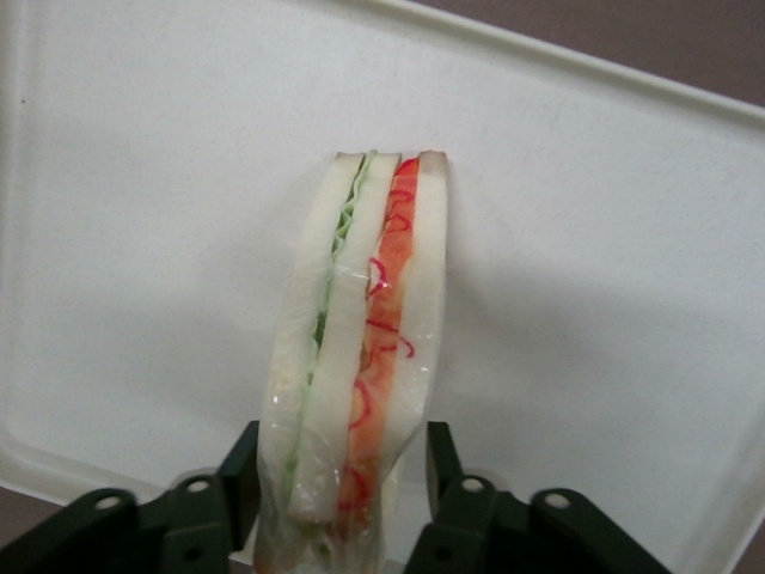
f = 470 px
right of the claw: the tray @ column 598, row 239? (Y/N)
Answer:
Y.
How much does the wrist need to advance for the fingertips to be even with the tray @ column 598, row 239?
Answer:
Roughly 4.2 cm.
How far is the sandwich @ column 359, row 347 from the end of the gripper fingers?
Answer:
Roughly 4.9 cm.
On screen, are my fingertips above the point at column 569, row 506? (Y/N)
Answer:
Y.
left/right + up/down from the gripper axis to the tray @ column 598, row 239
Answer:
10.2 cm to the right, 6.9 cm up.
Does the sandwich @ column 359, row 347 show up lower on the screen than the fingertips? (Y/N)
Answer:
N.
